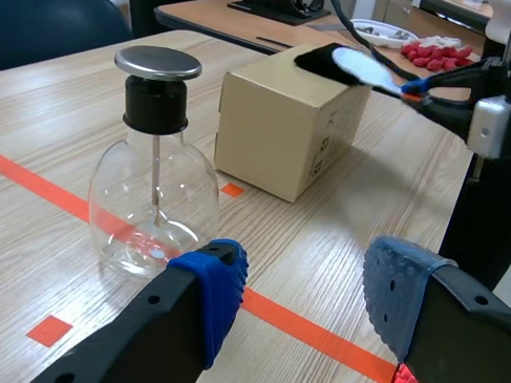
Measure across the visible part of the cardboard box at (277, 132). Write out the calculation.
Physical size ≈ 12.3 cm
Edge pixels: (254, 185), (305, 71)
Apparent size = √((305 - 254)² + (185 - 71)²) = 125 px
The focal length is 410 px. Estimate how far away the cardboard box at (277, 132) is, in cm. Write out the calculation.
Depth = focal length · physical size / apparent size = 410 · 12.3 / 125 = 40.3 cm
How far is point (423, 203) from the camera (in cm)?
46.0
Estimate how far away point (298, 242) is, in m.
0.38
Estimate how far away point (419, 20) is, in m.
1.93
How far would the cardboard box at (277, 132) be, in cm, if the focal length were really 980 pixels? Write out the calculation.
Depth = focal length · physical size / apparent size = 980 · 12.3 / 125 = 96.4 cm
